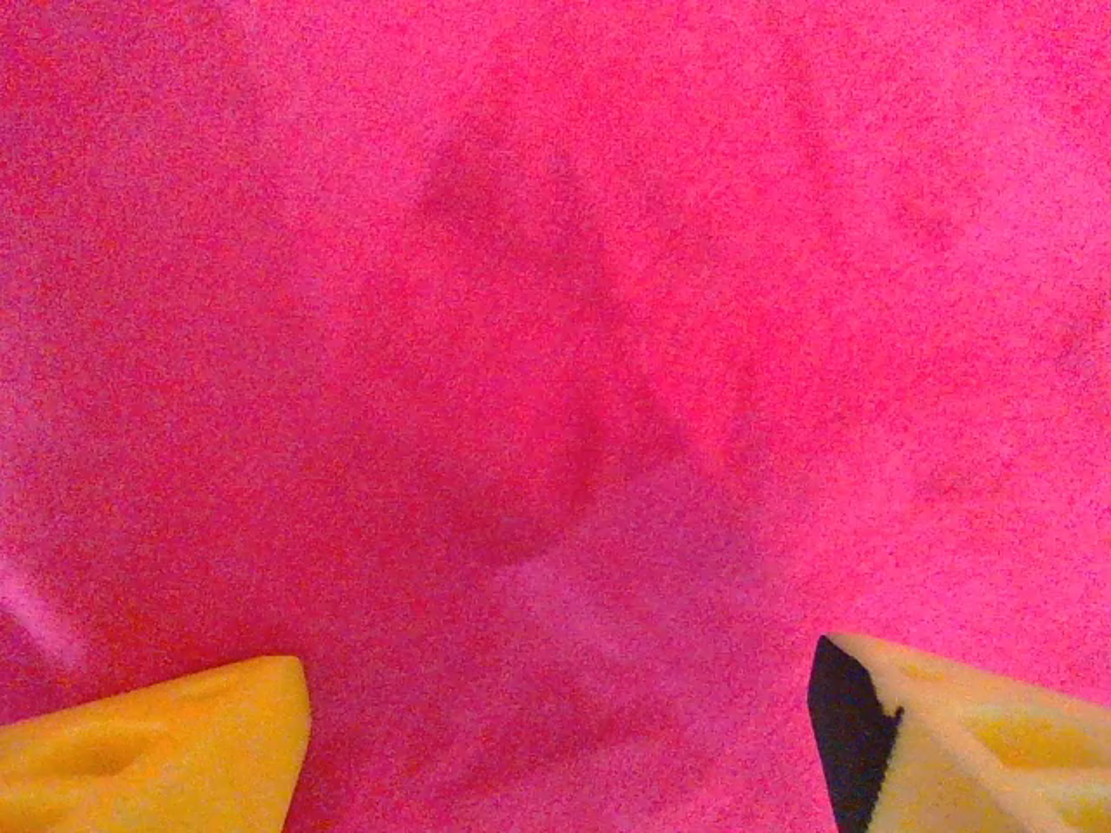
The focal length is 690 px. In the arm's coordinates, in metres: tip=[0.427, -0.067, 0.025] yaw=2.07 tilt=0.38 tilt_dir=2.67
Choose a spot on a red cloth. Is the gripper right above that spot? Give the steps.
Red cloth: pixel (526, 365)
Where the gripper would land: (534, 631)
Error right in the image ≈ 0.001 m
Error up in the image ≈ 0.041 m
Image right, in the arm's axes = (cos(yaw), sin(yaw)) = (cos(2.07), sin(2.07)) = (-0.479, 0.878)
Image up, in the arm's axes = (-sin(yaw), cos(yaw)) = (-0.878, -0.479)
Move = error right × image right + error up × image up = 0.001 × (-0.479, 0.878) + 0.041 × (-0.878, -0.479) = (-0.036, -0.019) m
Goal = tip + move = (0.427, -0.067) + (-0.036, -0.019) = (0.391, -0.086) m
Length of the move = √((-0.036)² + (-0.019)²) = 0.041 m
Lined up (within 0.02 m)? 0.041 ≥ 0.02, so no
